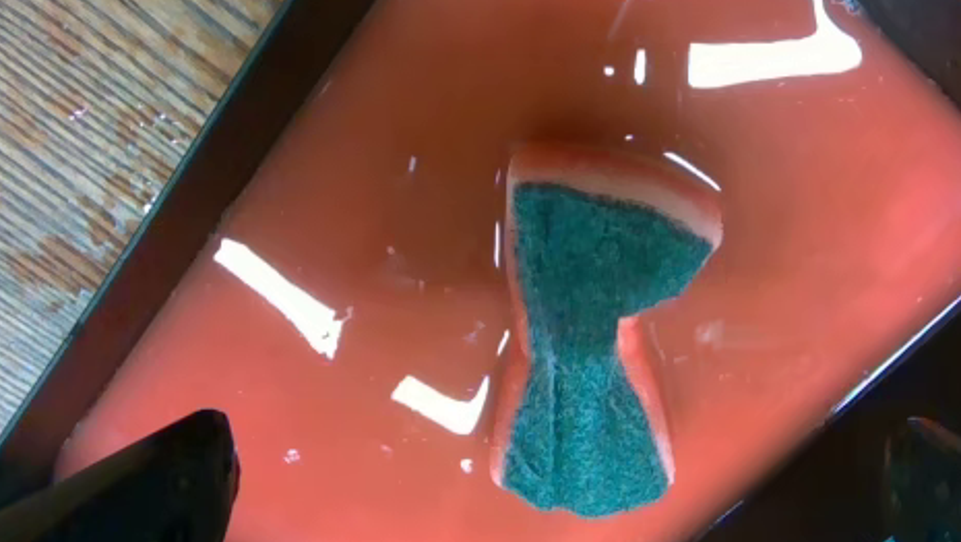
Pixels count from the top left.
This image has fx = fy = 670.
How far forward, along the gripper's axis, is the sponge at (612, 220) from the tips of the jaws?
6.2 centimetres ahead.
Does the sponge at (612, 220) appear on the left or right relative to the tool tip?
I'd say right.
